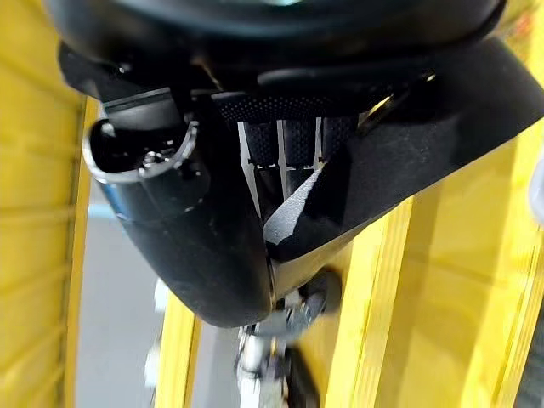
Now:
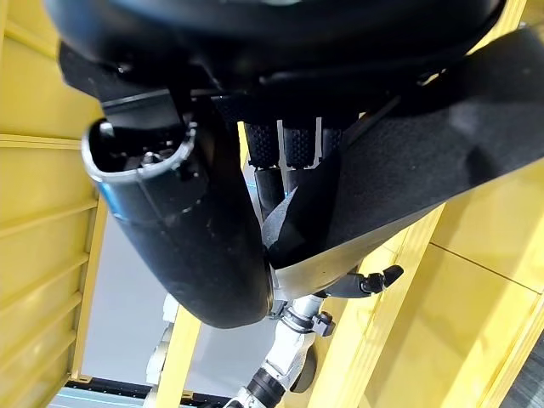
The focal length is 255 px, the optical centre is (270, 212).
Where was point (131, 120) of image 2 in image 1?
on the gripper
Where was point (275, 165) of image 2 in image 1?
on the gripper
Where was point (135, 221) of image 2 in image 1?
on the gripper
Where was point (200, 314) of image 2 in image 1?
on the gripper
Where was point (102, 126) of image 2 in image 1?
on the gripper
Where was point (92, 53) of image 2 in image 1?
on the gripper
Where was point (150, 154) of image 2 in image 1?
on the gripper
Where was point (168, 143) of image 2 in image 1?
on the gripper
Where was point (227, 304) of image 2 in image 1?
on the gripper
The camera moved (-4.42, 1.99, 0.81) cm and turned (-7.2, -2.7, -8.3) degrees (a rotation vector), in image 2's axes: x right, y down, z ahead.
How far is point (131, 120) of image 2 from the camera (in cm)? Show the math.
Same point in image 1: it moves with the camera, so can't triangulate
Depth by eye ≈ 5.8 cm
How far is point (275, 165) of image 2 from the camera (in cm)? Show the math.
Same point in image 1: it moves with the camera, so can't triangulate
Depth by eye ≈ 13.9 cm
